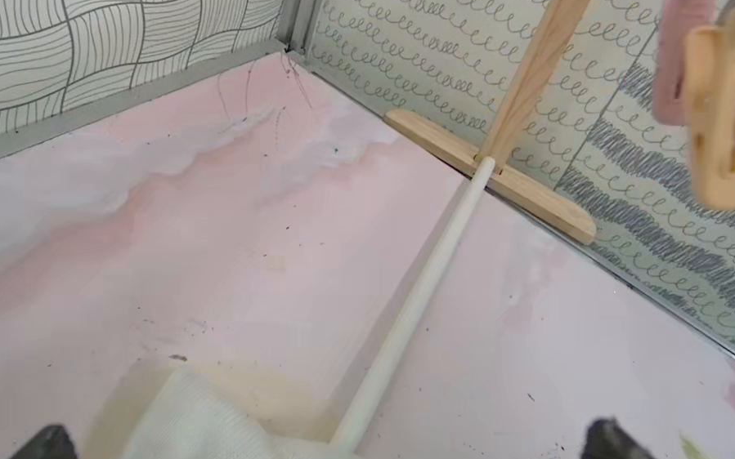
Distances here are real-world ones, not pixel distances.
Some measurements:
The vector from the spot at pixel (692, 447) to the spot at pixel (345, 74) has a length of 46.3 cm.
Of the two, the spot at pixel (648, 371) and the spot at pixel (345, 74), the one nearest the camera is the spot at pixel (648, 371).
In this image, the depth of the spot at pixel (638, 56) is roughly 47.8 cm.
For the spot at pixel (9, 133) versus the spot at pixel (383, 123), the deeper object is the spot at pixel (383, 123).
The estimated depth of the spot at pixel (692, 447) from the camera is 39.7 cm.
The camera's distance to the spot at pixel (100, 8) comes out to 39.8 cm.
